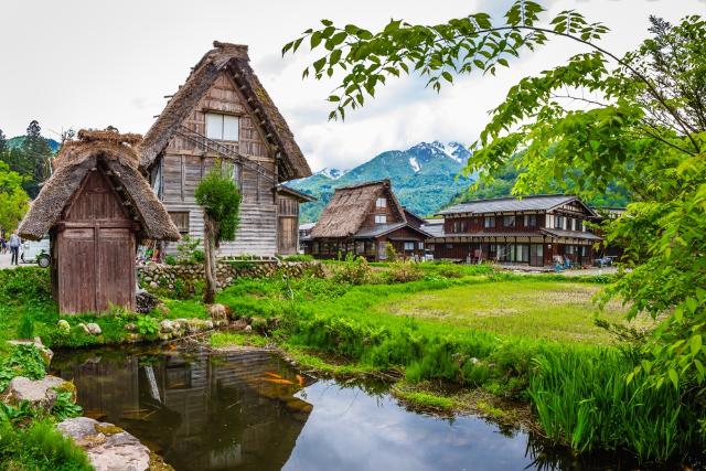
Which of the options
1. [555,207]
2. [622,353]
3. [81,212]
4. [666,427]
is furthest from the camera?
[555,207]

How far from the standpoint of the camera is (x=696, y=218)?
2.58m

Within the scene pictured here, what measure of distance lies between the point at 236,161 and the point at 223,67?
4184 millimetres

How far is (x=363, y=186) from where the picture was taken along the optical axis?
1753 inches

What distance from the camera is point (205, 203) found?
52.2 feet

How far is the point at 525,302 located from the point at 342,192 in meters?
32.8

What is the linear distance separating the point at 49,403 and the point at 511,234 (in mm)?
38755

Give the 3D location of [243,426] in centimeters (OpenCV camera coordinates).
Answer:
(-157, 274, 662)

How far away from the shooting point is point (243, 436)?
6285 millimetres

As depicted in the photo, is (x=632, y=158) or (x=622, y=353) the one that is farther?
(x=622, y=353)

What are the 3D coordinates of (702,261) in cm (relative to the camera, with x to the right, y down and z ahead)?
(209, 16, 276)

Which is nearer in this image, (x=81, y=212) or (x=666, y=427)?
(x=666, y=427)

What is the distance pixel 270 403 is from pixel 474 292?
14.0 m

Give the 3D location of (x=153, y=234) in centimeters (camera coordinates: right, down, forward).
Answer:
(-554, -3, 1285)

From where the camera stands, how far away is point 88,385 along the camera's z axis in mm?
8438

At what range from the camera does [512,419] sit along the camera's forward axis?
22.2 ft

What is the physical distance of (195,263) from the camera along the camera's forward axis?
18.1 meters

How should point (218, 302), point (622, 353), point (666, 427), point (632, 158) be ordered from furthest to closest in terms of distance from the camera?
point (218, 302) > point (622, 353) > point (666, 427) > point (632, 158)

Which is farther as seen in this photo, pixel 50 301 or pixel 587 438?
pixel 50 301

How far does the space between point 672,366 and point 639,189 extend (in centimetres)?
278

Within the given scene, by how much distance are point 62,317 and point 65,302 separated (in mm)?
511

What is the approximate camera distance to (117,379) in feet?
29.0

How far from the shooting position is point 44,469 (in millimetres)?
4262
